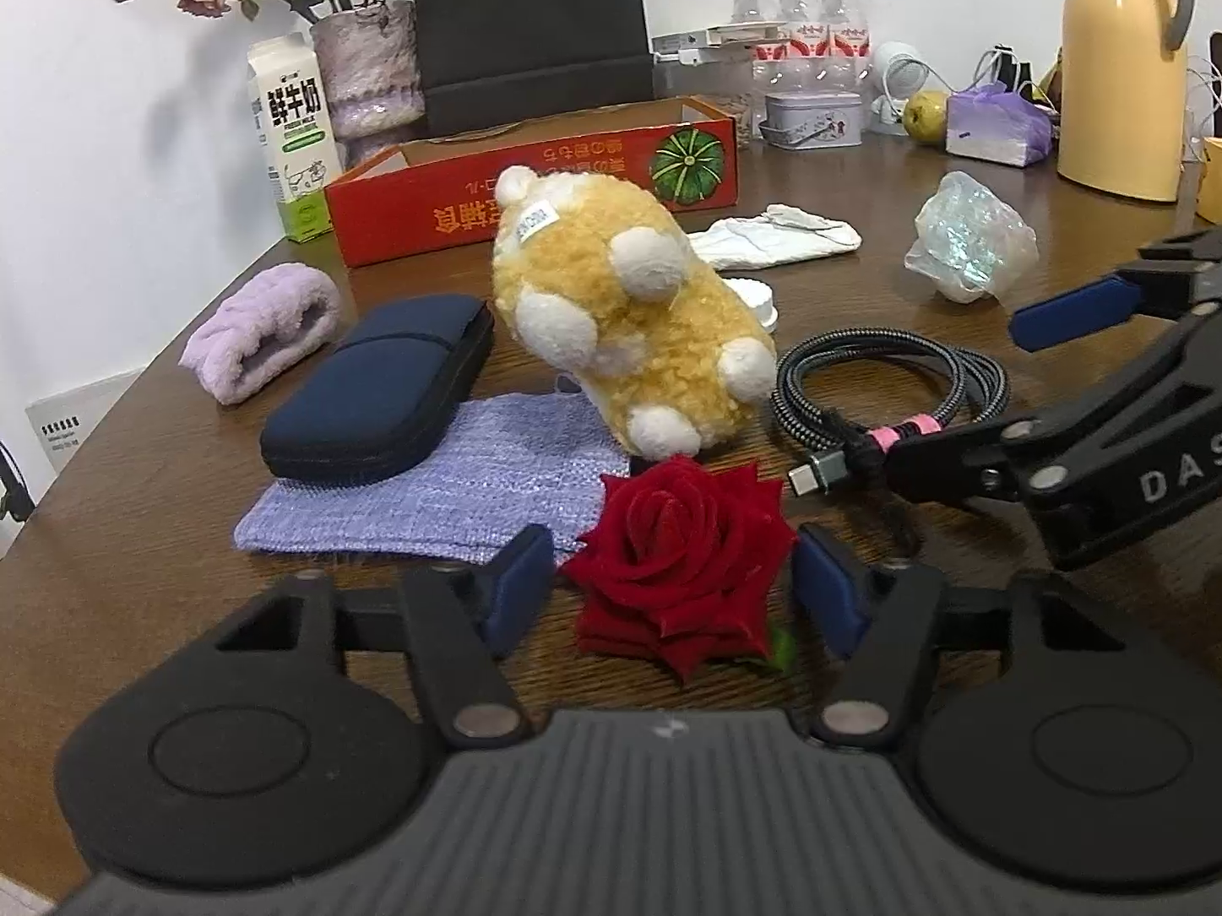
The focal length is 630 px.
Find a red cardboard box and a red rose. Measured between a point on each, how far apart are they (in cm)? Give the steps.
Red cardboard box: pixel (422, 210), depth ≈ 44.5 cm
Red rose: pixel (684, 562), depth ≈ 13.3 cm
Gap across the image ≈ 25.8 cm
Depth gap = 44.5 − 13.3 = 31.2 cm
Distance = √(gap across the image² + depth gap²) = √(25.8² + 31.2²) = 40.5 cm
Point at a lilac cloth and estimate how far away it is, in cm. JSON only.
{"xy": [440, 485], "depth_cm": 18.9}
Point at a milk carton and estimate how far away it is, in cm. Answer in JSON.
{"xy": [291, 139], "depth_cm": 53.9}
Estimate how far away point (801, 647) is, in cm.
14.2
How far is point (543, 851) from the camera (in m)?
0.041
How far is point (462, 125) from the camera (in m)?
0.626
